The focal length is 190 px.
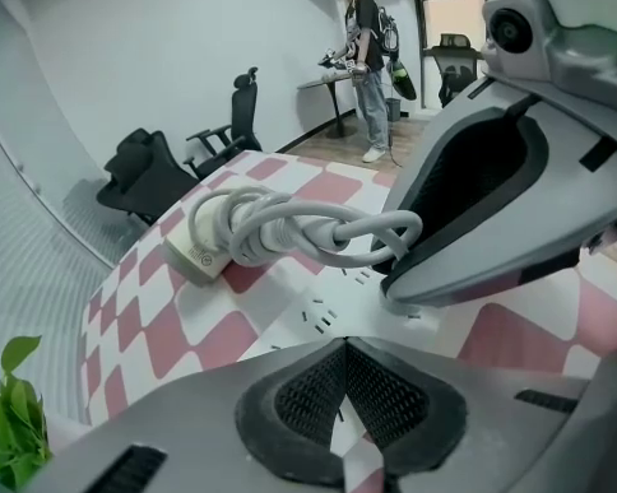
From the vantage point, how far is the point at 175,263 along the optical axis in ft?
0.574

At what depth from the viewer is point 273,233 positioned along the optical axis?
10.5 centimetres

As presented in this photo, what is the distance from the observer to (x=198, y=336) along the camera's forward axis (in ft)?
0.596

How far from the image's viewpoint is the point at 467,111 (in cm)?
6.9

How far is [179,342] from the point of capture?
0.186 m

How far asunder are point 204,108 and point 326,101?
1.784m

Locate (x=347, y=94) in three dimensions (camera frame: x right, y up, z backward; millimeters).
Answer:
(541, 2456, -2546)

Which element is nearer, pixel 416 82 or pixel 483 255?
pixel 483 255

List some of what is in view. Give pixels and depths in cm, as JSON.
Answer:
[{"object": "white power strip", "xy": [316, 305], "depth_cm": 12.9}]

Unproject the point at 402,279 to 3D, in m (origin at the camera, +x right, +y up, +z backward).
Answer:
(0.046, -0.017, -0.086)

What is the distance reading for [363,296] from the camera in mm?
121

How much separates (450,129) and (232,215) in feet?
0.530

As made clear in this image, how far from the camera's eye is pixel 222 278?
0.724ft

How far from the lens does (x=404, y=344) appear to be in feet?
0.310

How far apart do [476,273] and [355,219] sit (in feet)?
0.194

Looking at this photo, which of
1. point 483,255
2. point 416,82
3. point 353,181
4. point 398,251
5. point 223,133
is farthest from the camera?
point 416,82

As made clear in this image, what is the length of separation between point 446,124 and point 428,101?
330.4cm

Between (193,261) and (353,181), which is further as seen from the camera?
(353,181)
